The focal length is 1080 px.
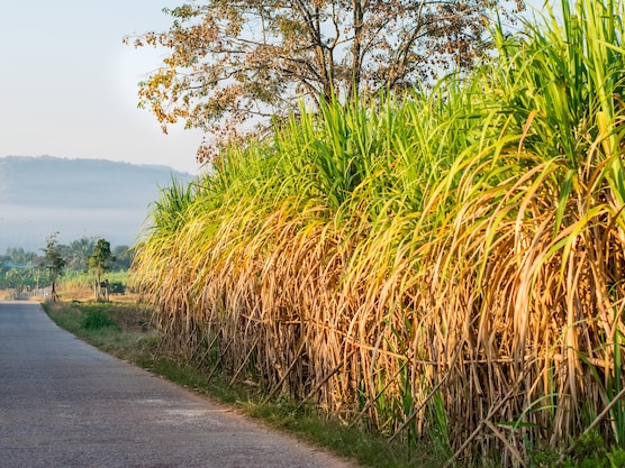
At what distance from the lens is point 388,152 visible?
8.33 m

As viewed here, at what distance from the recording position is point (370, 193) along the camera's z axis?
335 inches

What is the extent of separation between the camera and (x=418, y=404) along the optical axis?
23.1ft

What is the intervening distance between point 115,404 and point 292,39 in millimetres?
14117

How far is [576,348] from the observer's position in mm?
5416

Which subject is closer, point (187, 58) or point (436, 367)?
point (436, 367)

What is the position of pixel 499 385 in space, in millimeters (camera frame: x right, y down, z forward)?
(1058, 858, 6097)

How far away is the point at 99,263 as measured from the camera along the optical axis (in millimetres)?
67056

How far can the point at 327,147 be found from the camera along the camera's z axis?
31.2 ft

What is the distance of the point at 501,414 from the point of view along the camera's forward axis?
607 centimetres

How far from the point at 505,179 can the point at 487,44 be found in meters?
16.4

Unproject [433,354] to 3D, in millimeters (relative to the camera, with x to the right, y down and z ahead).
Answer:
(757, 753, 6755)

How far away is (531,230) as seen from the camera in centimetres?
592

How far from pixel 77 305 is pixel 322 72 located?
32.6 metres

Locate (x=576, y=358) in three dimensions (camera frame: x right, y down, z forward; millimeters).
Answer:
(1328, 629, 5432)

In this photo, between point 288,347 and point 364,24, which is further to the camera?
point 364,24

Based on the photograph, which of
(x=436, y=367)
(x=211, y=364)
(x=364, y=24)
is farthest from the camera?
(x=364, y=24)

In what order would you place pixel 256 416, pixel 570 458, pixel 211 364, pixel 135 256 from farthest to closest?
pixel 135 256
pixel 211 364
pixel 256 416
pixel 570 458

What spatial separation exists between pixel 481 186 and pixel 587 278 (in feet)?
3.71

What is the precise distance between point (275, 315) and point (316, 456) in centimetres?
249

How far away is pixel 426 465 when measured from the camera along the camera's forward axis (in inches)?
255

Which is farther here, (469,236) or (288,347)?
(288,347)

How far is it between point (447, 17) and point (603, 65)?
17.5 metres
